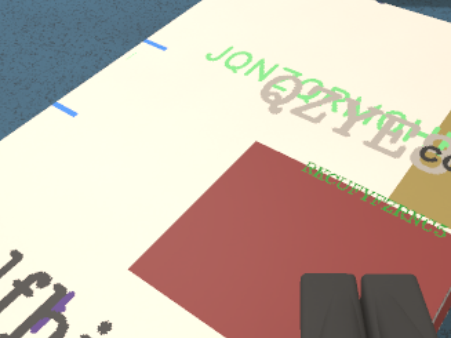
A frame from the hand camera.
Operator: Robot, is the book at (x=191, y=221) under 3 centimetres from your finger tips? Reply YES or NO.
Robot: NO.
